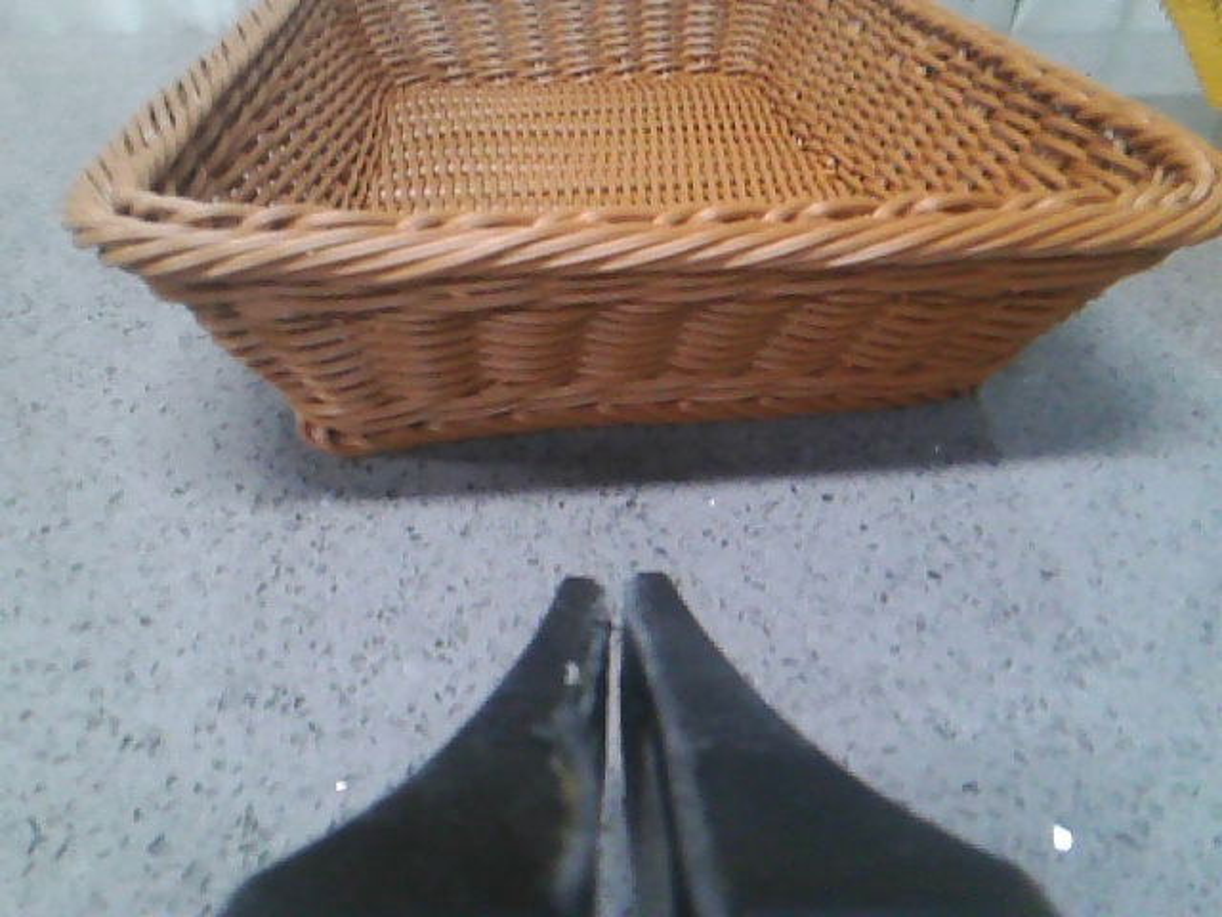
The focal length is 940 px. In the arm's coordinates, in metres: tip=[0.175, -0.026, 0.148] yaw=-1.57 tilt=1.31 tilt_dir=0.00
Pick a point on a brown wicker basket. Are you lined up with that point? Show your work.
Brown wicker basket: at (464, 218)
Where the gripper would land if lowered vertically: (596, 875)
Offset right in the picture ≈ -0.027 m
Offset up in the picture ≈ 0.087 m
Picture right, in the arm's axes = (cos(yaw), sin(yaw)) = (cos(-1.57), sin(-1.57)) = (0.001, -1.000)
Picture up, in the arm's axes = (-sin(yaw), cos(yaw)) = (1.000, 0.001)
Move = offset right * picture right + offset up * picture up = -0.027 * (0.001, -1.000) + 0.087 * (1.000, 0.001) = (0.087, 0.027) m
Goal = tip + move = (0.175, -0.026) + (0.087, 0.027) = (0.262, 0.001) m
Distance to move = sqrt(0.087^2 + 0.027^2) = 0.091 m
Lined up (within 0.02 m)? 0.091 >= 0.02, so no
